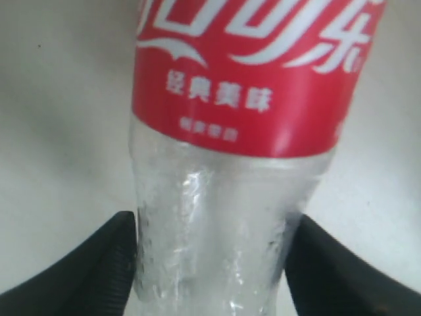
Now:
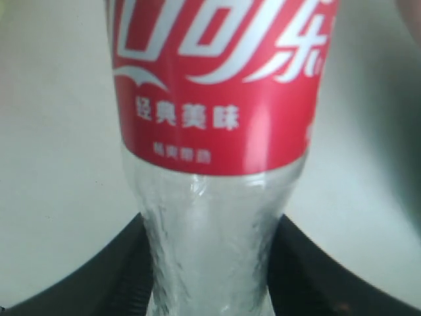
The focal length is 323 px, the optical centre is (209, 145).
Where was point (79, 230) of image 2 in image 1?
out of view
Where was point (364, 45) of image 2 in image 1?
out of view
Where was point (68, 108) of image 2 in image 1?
[10, 181]
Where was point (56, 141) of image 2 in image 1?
out of view
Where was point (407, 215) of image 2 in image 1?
out of view
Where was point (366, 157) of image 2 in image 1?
out of view
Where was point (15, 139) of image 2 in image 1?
out of view
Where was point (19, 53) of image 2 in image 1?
out of view
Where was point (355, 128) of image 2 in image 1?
out of view
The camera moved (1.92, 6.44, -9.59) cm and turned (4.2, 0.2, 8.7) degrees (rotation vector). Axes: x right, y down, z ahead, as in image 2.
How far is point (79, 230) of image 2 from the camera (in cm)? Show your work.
Same point in image 1: out of view, so can't triangulate
Estimated depth: about 26.3 cm
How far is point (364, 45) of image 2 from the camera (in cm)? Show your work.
Same point in image 1: out of view, so can't triangulate
Estimated depth: about 24.7 cm
